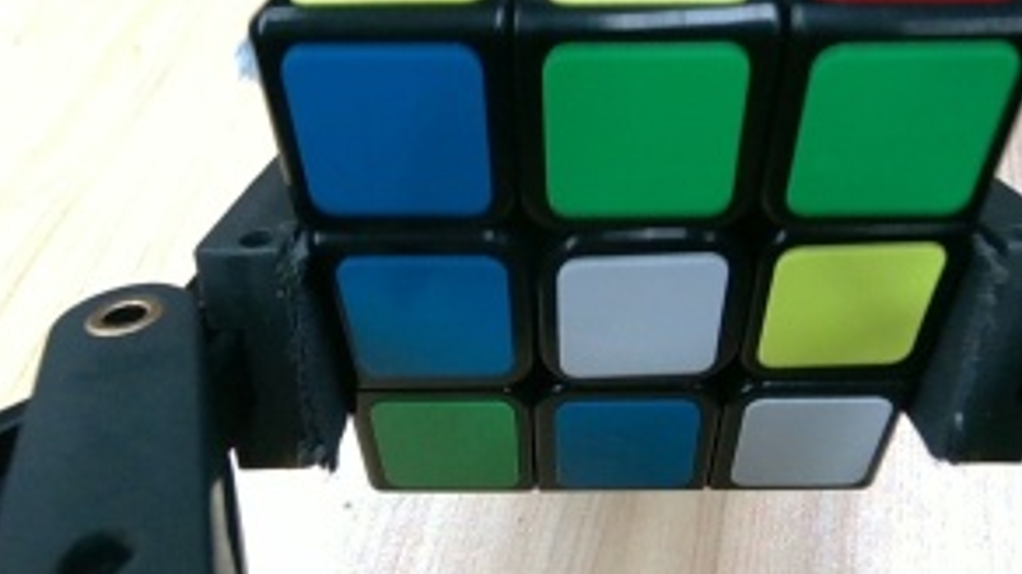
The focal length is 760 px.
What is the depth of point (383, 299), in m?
0.078
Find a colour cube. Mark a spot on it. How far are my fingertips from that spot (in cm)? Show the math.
Where the fingertips would meet: pixel (624, 199), depth ≈ 11.2 cm
Colour cube: pixel (645, 71), depth ≈ 6.3 cm
Forward = object depth - fingertip depth = 6.3 - 11.2 = -4.9 cm
Right of the fingertips ≈ -0.2 cm
Down from the fingertips ≈ -1.1 cm
Distance = sqrt(forward^2 + right^2 + down^2) = sqrt((-4.9)^2 + (-0.2)^2 + (-1.1)^2) = 5.0 cm
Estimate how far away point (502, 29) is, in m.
0.061
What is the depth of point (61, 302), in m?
0.232
